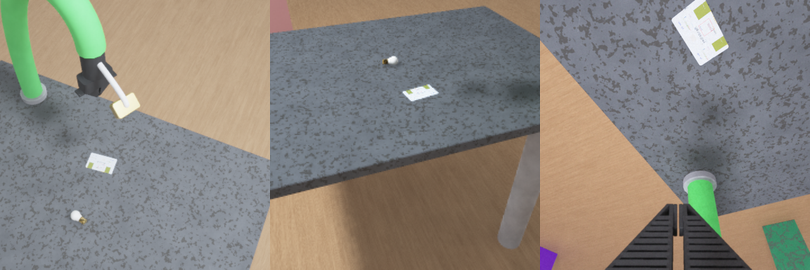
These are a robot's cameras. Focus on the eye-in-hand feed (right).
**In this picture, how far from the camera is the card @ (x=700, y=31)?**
12.2 inches.

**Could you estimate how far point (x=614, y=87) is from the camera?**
14.6 inches.

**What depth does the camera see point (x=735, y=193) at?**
23.4 inches.

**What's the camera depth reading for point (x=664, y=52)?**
13.0 inches.

